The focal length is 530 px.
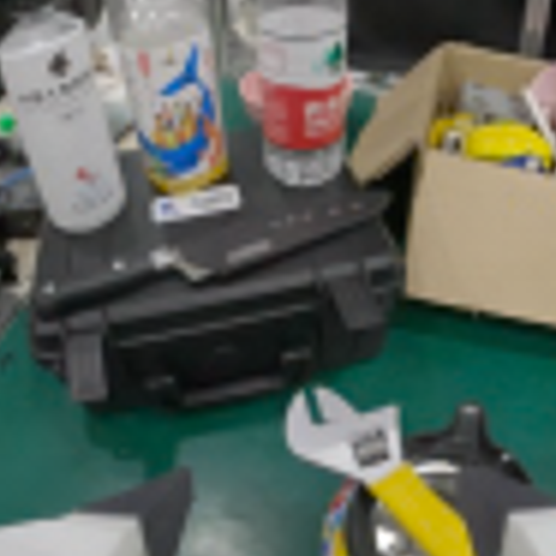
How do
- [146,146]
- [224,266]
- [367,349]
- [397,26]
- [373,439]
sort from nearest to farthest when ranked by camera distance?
[373,439] → [224,266] → [146,146] → [367,349] → [397,26]

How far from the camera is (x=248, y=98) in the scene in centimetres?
67.9

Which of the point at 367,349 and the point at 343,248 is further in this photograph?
the point at 367,349

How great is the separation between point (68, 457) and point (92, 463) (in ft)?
0.072

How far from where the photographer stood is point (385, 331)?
0.416m

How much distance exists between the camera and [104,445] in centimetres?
39.0

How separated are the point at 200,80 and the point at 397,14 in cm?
52.0

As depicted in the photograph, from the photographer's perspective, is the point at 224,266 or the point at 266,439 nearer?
the point at 224,266

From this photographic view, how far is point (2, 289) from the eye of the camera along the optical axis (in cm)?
51.0

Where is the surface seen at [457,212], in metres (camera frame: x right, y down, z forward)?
(0.150, -0.053, 0.418)

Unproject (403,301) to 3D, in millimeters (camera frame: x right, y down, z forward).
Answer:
(116, 24, 476)

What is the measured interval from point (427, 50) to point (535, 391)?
57.7 centimetres

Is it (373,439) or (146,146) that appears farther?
(146,146)

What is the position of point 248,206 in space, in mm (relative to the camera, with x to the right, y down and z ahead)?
(-23, -53, 391)

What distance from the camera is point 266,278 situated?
342mm

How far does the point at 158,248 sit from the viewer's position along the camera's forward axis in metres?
0.343

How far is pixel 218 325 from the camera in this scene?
13.47 inches

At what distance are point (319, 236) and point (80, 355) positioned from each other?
17.4 centimetres

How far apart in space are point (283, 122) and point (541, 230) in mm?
231

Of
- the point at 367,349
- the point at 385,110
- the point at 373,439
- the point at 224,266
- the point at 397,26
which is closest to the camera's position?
the point at 373,439

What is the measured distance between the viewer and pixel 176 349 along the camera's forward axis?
350 mm

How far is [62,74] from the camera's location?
0.289 metres

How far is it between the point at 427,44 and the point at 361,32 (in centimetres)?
10.8
